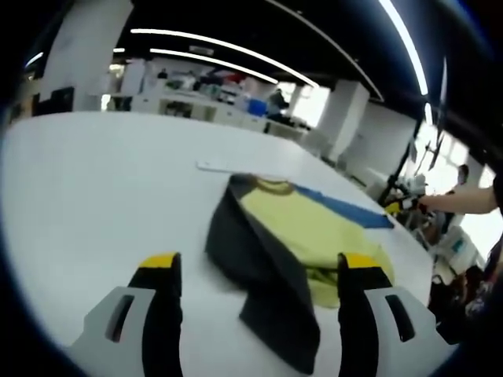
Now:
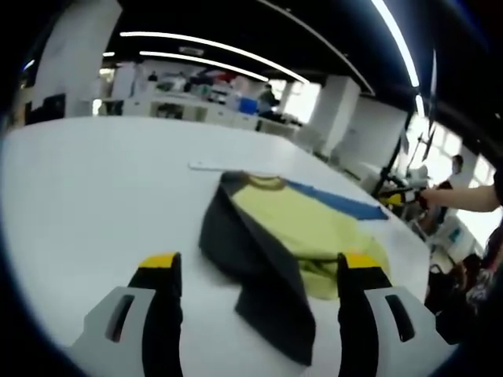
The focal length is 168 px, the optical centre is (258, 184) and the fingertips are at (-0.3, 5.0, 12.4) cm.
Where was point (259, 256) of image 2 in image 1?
[267, 263]
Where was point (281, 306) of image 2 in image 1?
[287, 314]
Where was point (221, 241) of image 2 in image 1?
[228, 246]
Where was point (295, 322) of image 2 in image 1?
[300, 331]
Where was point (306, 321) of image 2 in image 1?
[311, 330]
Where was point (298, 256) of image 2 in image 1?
[306, 264]
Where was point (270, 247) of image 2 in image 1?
[278, 253]
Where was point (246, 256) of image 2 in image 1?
[253, 261]
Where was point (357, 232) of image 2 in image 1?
[364, 240]
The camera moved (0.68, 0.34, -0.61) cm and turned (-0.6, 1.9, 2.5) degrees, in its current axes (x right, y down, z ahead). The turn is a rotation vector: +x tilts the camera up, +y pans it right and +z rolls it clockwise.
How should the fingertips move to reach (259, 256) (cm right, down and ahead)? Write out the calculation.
In image 1: (267, 263)
Lens distortion: small
Corrected for the turn = (267, 263) rotated by (0.6, -1.9, -2.5) degrees = (265, 260)
Parallax in x = 265 - 259 = 6 px, too small to triangulate
Estimated depth ≈ 18.7 cm
Right of the camera ≈ 0.2 cm
Down from the camera ≈ 8.6 cm
Offset = (right, down, depth) - fingertips = (0.2, 8.6, 18.7) - (-0.3, 5.0, 12.4) = (0.5, 3.6, 6.3) cm
Would the fingertips close on that exact spot? no
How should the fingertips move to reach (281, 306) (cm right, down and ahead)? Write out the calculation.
In image 1: (287, 314)
Lens distortion: too large to triangulate
Estimated depth ≈ 14.8 cm
Right of the camera ≈ 2.6 cm
Down from the camera ≈ 13.6 cm
Offset = (right, down, depth) - fingertips = (2.6, 13.6, 14.8) - (-0.3, 5.0, 12.4) = (2.9, 8.6, 2.4) cm
Would the fingertips close on that exact spot? no
